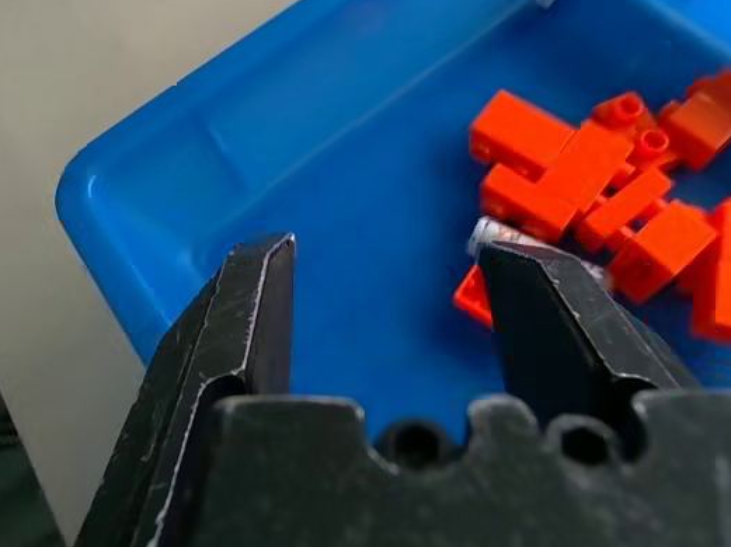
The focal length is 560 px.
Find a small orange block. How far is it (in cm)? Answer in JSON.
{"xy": [675, 236], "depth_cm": 15.3}
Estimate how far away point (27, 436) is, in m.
0.193
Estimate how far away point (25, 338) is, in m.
0.207
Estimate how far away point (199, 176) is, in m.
0.180
